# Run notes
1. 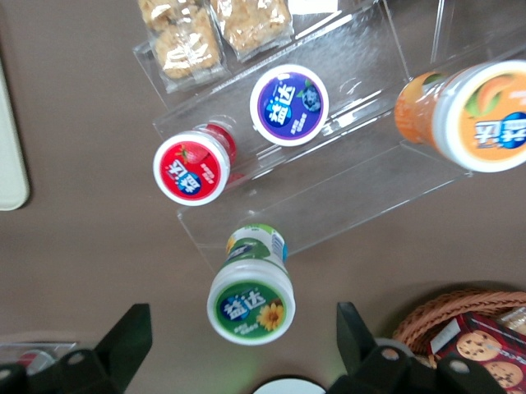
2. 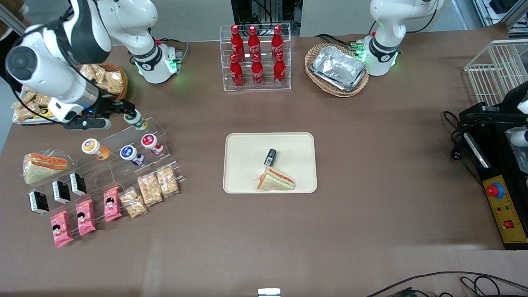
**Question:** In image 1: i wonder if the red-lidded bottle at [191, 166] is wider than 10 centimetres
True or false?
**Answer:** false

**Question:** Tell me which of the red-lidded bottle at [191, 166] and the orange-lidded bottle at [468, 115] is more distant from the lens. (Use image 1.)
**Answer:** the red-lidded bottle

